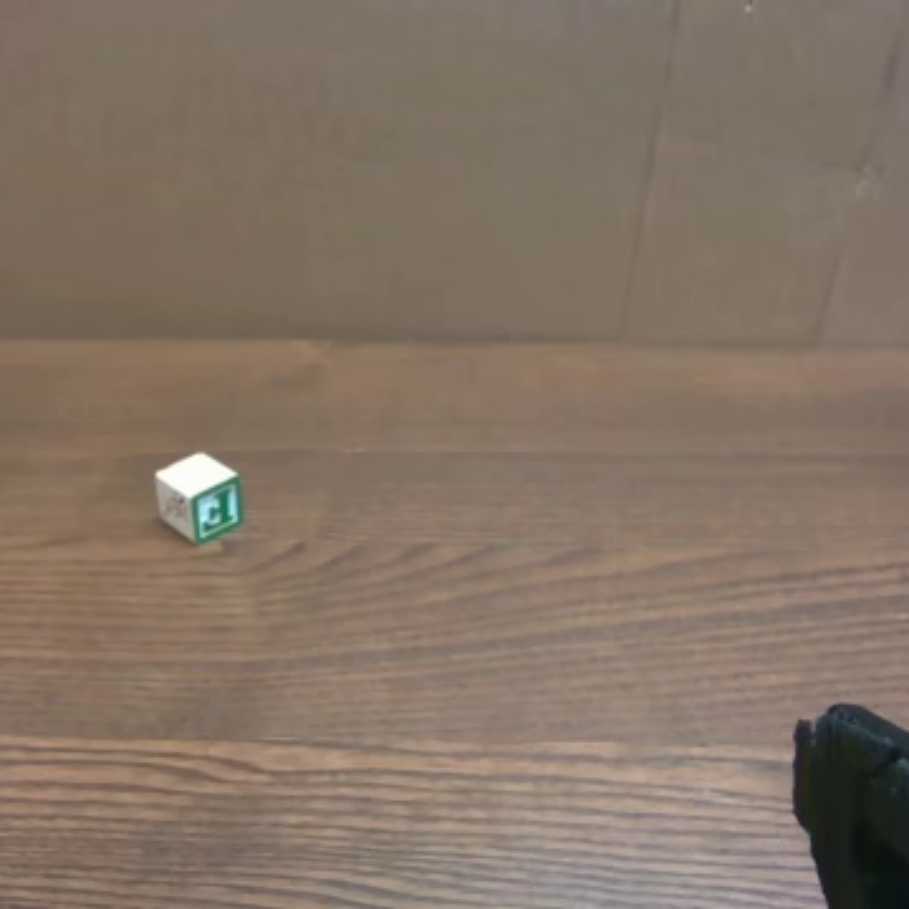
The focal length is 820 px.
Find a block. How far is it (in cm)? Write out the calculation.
Location: (200, 496)
Edges: (181, 460), (218, 534)
Apparent size = √((218 − 181)² + (534 − 460)²) = 83 px
Real size ≈ 4.1 cm
Depth = focal length × real size / apparent size = 820 × 4.1 / 83 = 40.5 cm
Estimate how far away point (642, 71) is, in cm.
52.5
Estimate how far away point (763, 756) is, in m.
0.291
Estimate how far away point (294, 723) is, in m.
0.302
